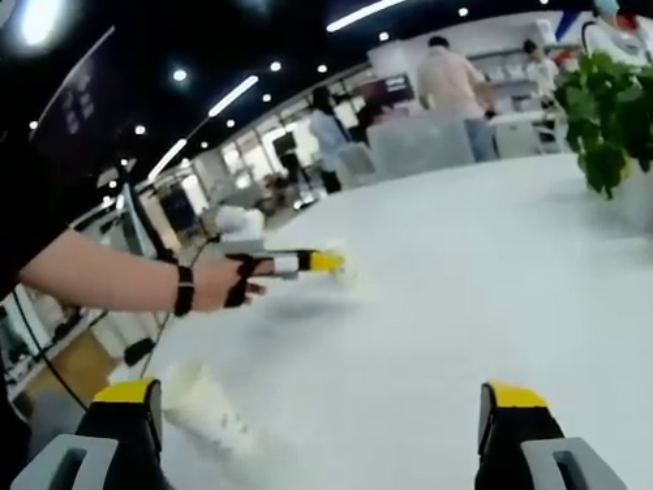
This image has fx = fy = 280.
Question: between pixel x=411, y=65 and pixel x=313, y=334 which is further from camera
Tell me briefly.
Answer: Pixel x=411, y=65 is farther.

Question: What's the spatial distance between pixel x=222, y=196 and pixel x=524, y=313? Answer in meters. Tell me briefly.
Answer: Straight line: 5.38 metres.

Question: How far is pixel x=303, y=76 from me, looking through this camera? Answer in meters. Tell me briefly.
Answer: Looks like 4.69 metres.

Question: Depth check: is pixel x=524, y=313 in front of pixel x=222, y=196 from the camera's point of view?
Answer: yes

